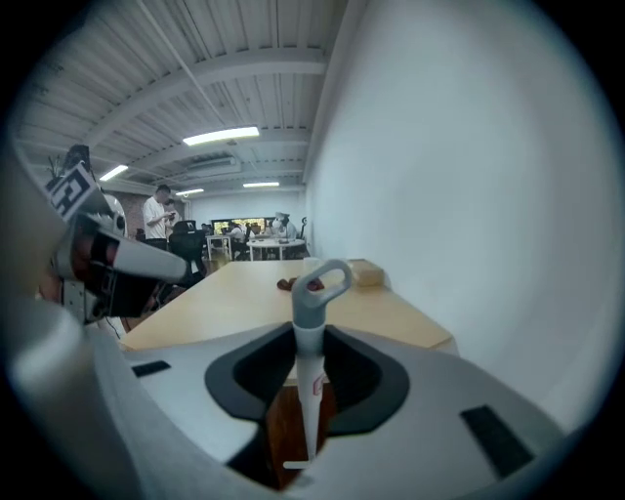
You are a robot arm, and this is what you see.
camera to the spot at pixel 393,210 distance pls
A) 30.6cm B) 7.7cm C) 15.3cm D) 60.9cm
D
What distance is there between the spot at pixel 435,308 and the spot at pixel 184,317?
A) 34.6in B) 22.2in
A
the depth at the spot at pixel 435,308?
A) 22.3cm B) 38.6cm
B
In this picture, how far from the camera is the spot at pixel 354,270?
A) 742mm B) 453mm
A
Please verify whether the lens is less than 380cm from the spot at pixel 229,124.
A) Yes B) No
A
